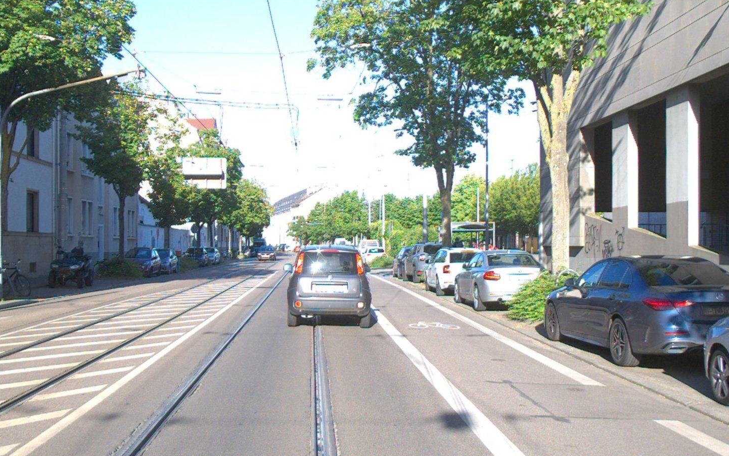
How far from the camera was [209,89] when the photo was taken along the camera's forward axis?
4129 cm

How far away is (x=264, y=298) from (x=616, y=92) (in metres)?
12.3

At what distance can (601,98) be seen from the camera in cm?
2654

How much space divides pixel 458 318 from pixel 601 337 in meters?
5.84

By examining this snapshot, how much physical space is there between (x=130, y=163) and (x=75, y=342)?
26071 mm

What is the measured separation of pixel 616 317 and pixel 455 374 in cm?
292

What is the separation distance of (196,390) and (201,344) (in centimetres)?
392

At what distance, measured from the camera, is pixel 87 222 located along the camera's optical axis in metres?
42.9

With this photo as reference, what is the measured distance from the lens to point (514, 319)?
17.4 metres

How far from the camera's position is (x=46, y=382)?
905 centimetres

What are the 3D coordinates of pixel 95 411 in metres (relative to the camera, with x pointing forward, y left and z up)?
(7.40, 2.49, -1.62)

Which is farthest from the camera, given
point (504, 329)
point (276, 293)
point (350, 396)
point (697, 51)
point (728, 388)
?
point (276, 293)

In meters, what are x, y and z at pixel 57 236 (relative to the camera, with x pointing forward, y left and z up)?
(37.41, 14.38, -0.38)

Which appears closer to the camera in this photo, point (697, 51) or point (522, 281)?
point (522, 281)

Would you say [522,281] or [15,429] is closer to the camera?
[15,429]

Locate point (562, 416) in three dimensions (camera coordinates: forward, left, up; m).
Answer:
(7.69, -1.86, -1.69)

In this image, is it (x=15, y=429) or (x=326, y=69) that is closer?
(x=15, y=429)

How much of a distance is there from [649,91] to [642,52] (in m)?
1.27

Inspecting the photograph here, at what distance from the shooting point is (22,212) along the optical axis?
1295 inches

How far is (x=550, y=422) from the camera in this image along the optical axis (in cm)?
741

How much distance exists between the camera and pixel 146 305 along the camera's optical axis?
20.3 m

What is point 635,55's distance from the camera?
23.9 metres

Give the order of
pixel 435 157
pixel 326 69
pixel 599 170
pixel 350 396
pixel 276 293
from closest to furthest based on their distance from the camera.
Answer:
pixel 350 396 → pixel 276 293 → pixel 326 69 → pixel 435 157 → pixel 599 170
